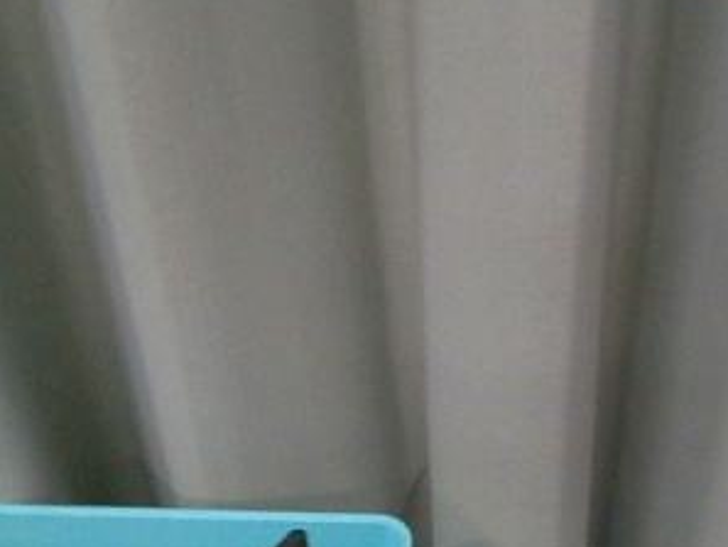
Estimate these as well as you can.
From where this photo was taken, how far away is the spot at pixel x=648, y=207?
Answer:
Roughly 362 mm.
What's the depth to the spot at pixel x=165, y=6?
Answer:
Roughly 323 mm.
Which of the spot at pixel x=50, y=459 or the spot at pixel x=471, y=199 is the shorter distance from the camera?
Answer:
The spot at pixel x=471, y=199.
